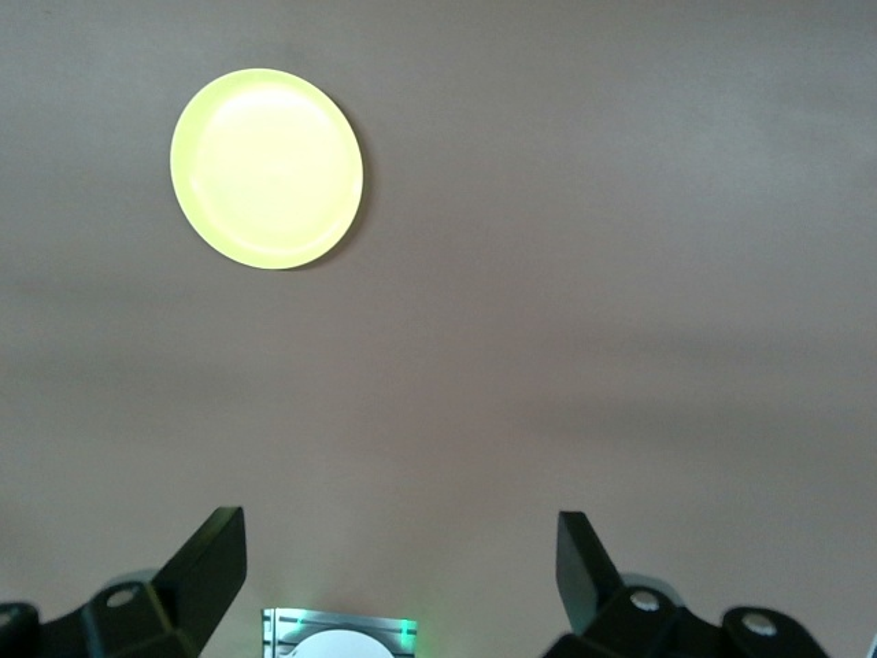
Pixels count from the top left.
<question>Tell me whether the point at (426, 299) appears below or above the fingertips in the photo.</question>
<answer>Above</answer>
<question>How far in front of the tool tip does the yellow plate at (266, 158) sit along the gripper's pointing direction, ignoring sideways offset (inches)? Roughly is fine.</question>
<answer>15 inches</answer>
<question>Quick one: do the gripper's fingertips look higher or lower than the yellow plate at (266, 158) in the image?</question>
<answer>Lower</answer>
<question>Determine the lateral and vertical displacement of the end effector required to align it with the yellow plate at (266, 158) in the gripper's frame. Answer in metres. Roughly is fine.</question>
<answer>Left: 0.16 metres / up: 0.19 metres</answer>
